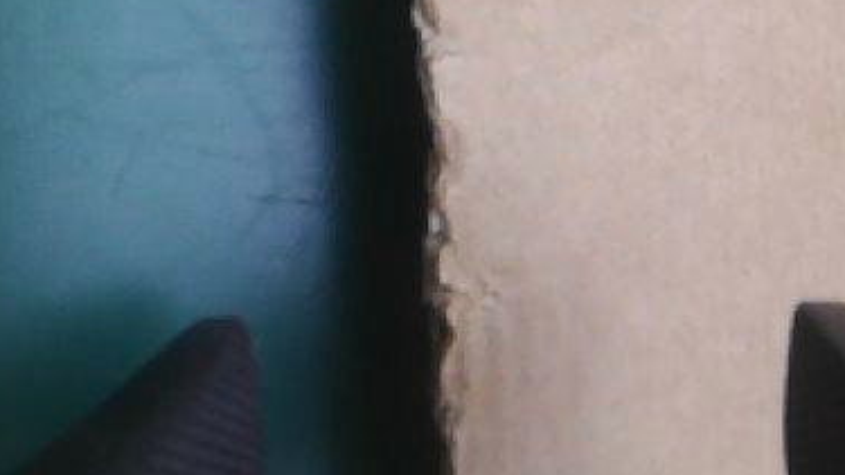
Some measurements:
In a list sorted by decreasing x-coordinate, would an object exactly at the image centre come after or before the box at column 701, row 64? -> After.
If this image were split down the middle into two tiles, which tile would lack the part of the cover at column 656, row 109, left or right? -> Left.
